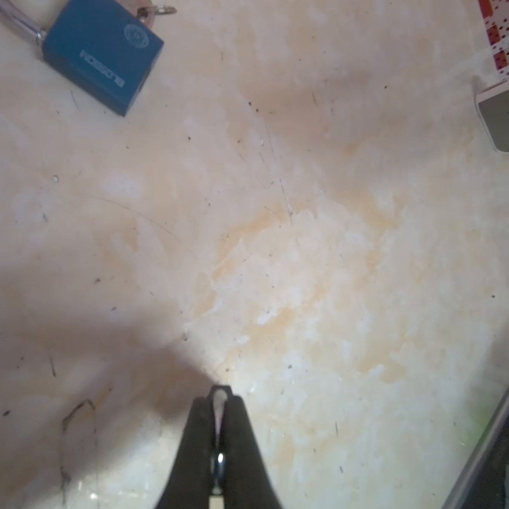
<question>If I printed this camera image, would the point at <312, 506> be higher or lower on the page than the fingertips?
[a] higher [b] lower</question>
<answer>b</answer>
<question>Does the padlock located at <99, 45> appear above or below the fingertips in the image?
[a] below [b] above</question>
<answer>b</answer>
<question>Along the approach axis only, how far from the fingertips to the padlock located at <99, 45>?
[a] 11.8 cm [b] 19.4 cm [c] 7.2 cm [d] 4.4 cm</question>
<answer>c</answer>
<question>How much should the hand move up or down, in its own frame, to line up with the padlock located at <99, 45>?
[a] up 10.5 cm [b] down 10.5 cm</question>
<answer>a</answer>
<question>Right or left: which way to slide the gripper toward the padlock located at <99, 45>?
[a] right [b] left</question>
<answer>b</answer>
